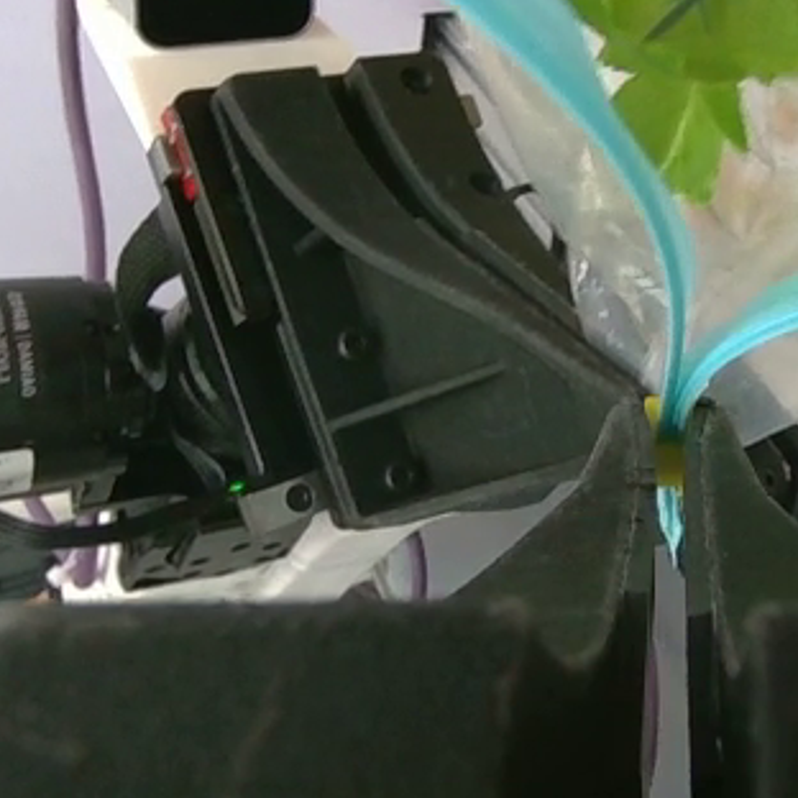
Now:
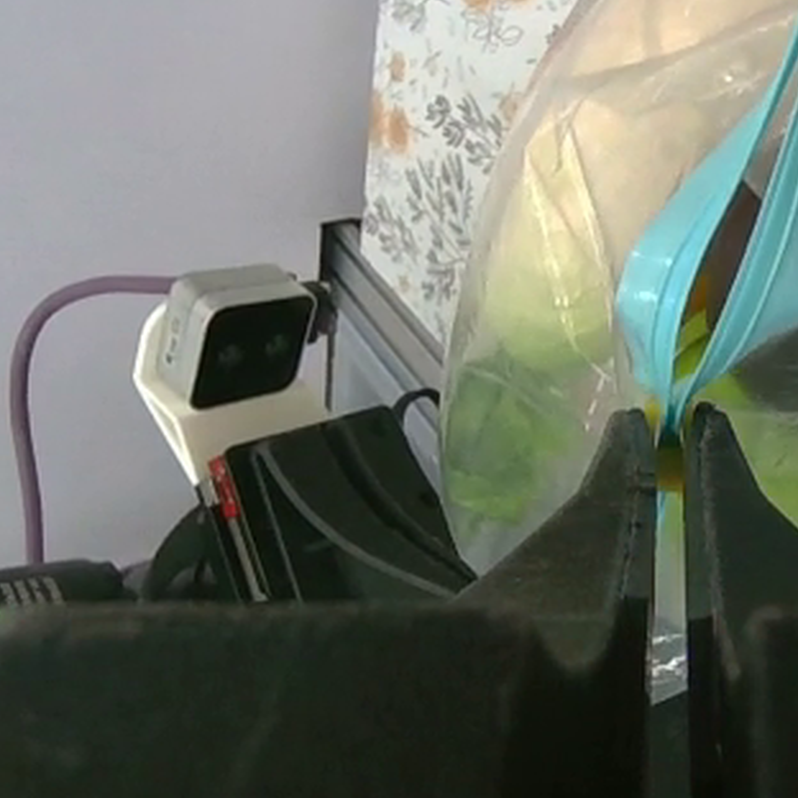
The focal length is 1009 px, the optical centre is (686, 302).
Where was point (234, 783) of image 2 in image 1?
on the gripper
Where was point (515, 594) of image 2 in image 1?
on the gripper
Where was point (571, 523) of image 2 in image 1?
on the gripper
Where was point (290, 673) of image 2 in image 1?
on the gripper
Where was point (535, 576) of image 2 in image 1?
on the gripper
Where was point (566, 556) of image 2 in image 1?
on the gripper
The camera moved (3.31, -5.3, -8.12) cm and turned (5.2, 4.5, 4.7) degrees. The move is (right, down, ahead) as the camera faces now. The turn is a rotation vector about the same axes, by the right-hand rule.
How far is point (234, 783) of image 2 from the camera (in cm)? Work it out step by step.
Match in image 1: it moves with the camera, so can't triangulate
Depth: about 3.1 cm
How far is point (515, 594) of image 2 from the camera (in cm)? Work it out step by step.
Match in image 1: it moves with the camera, so can't triangulate
Depth: about 8.0 cm
